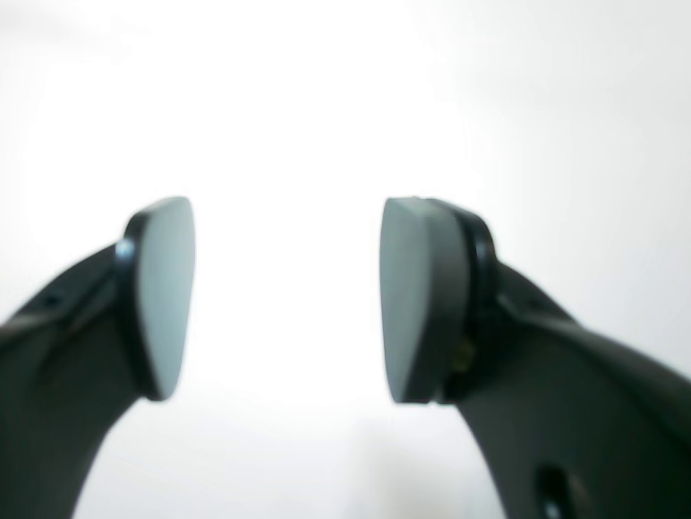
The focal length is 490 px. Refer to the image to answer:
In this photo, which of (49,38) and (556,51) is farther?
(49,38)

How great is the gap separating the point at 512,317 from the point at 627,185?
152 mm

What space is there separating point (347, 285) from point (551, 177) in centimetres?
9.6

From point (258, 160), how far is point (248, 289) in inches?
2.80

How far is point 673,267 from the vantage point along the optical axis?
0.616 ft

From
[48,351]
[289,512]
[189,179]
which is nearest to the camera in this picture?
[48,351]

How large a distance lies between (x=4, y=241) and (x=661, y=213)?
1.161 ft

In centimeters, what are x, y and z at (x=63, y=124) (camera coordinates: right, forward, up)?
(-19.5, 31.7, 9.4)

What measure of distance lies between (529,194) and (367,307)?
0.269 feet

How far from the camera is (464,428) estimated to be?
0.608ft

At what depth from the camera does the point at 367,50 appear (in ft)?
0.851

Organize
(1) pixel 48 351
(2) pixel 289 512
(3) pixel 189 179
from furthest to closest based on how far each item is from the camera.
(3) pixel 189 179, (2) pixel 289 512, (1) pixel 48 351

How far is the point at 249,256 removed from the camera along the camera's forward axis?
236mm

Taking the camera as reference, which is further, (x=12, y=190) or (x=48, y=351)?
(x=12, y=190)

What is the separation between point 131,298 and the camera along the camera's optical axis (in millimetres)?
80

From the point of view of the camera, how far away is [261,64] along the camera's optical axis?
0.279 meters

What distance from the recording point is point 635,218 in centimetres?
19.7

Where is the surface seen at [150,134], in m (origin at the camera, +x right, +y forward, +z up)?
(-0.120, 0.286, 0.076)

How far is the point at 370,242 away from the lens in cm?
22.2

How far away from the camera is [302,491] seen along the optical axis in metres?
0.192

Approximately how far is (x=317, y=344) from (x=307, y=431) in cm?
3.6

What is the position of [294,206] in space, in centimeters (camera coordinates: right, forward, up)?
(-2.6, 23.9, 2.6)

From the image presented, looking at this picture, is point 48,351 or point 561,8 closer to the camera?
point 48,351
